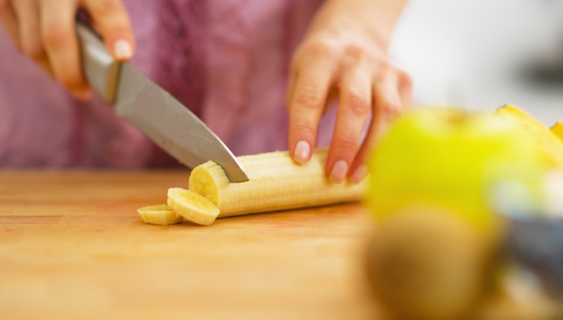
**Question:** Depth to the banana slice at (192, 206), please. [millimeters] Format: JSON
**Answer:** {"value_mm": 537}

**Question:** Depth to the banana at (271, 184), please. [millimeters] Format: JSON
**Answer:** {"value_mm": 579}

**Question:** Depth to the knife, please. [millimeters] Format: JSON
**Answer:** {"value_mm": 610}

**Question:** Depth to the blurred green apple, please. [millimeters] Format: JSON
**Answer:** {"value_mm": 412}

